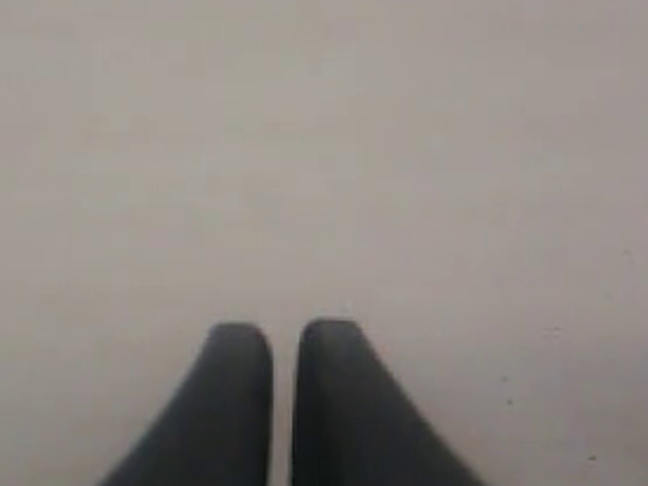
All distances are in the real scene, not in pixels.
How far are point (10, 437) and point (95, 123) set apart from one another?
0.611ft

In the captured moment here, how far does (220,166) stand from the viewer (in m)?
0.47

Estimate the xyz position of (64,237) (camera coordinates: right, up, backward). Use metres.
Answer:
(-0.096, 0.002, -0.429)

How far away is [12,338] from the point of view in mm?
381

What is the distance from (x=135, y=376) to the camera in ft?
1.21

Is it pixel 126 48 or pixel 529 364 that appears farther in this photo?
pixel 126 48

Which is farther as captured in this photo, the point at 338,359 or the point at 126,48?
the point at 126,48

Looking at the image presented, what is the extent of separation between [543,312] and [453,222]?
0.06 metres

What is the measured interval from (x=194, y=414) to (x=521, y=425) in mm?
275

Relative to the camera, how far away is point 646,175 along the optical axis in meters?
0.48

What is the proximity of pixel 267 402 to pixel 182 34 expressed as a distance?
19.59 inches

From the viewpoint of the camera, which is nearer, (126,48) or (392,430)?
(392,430)

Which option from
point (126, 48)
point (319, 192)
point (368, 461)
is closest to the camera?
point (368, 461)

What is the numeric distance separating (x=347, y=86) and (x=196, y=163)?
9.7 cm

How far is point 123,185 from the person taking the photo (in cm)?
45.8

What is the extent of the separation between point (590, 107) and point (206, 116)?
17.5 centimetres

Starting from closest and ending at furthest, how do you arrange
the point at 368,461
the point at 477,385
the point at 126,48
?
the point at 368,461, the point at 477,385, the point at 126,48

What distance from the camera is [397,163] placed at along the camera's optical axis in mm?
480

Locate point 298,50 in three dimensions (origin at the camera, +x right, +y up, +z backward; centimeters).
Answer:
(-1.3, 9.5, -56.6)

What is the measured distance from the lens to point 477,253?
1.415 ft

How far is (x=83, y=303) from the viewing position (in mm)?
397

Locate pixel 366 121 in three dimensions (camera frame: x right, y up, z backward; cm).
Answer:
(1.9, 5.4, -50.9)

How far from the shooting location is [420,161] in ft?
1.58
